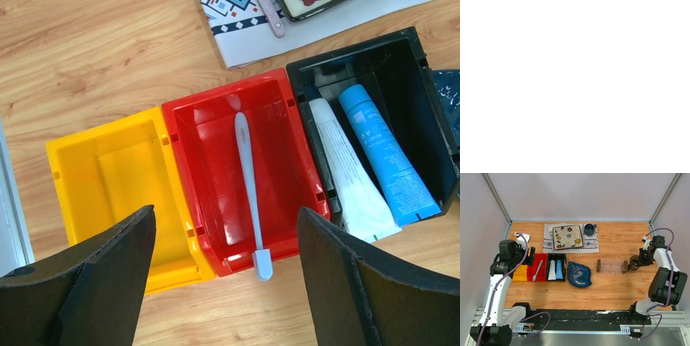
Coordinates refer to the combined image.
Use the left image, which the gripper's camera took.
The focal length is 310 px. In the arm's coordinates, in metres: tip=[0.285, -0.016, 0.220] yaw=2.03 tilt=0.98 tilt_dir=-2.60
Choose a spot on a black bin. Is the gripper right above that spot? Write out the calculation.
Black bin: at (421, 95)
Spot straight below the gripper: (247, 206)
Error right in the picture ≈ 0.161 m
Error up in the picture ≈ 0.103 m
Picture right, in the arm's axes = (cos(yaw), sin(yaw)) = (cos(2.03), sin(2.03)) = (-0.443, 0.896)
Picture up, in the arm's axes = (-sin(yaw), cos(yaw)) = (-0.896, -0.443)
Move = error right × picture right + error up × picture up = 0.161 × (-0.443, 0.896) + 0.103 × (-0.896, -0.443) = (-0.164, 0.099) m
New position = tip + move = (0.285, -0.016) + (-0.164, 0.099) = (0.121, 0.083) m
Length of the move = √((-0.164)² + 0.099²) = 0.192 m
Lined up (within 0.02 m)? 0.192 ≥ 0.02, so no
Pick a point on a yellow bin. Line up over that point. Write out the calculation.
Yellow bin: at (112, 166)
Spot straight below the gripper: (247, 206)
Error right in the picture ≈ -0.161 m
Error up in the picture ≈ 0.046 m
Picture right, in the arm's axes = (cos(yaw), sin(yaw)) = (cos(2.03), sin(2.03)) = (-0.443, 0.896)
Picture up, in the arm's axes = (-sin(yaw), cos(yaw)) = (-0.896, -0.443)
Move = error right × picture right + error up × picture up = -0.161 × (-0.443, 0.896) + 0.046 × (-0.896, -0.443) = (0.030, -0.165) m
New position = tip + move = (0.285, -0.016) + (0.030, -0.165) = (0.315, -0.181) m
Length of the move = √(0.030² + (-0.165)²) = 0.168 m
Lined up before the move (within 0.02 m)? 0.168 ≥ 0.02, so no
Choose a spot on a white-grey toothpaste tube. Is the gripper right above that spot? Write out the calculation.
White-grey toothpaste tube: at (349, 174)
Spot straight below the gripper: (247, 206)
Error right in the picture ≈ 0.101 m
Error up in the picture ≈ 0.034 m
Picture right, in the arm's axes = (cos(yaw), sin(yaw)) = (cos(2.03), sin(2.03)) = (-0.443, 0.896)
Picture up, in the arm's axes = (-sin(yaw), cos(yaw)) = (-0.896, -0.443)
Move = error right × picture right + error up × picture up = 0.101 × (-0.443, 0.896) + 0.034 × (-0.896, -0.443) = (-0.075, 0.075) m
New position = tip + move = (0.285, -0.016) + (-0.075, 0.075) = (0.210, 0.059) m
Length of the move = √((-0.075)² + 0.075²) = 0.106 m
Lined up (within 0.02 m)? 0.106 ≥ 0.02, so no
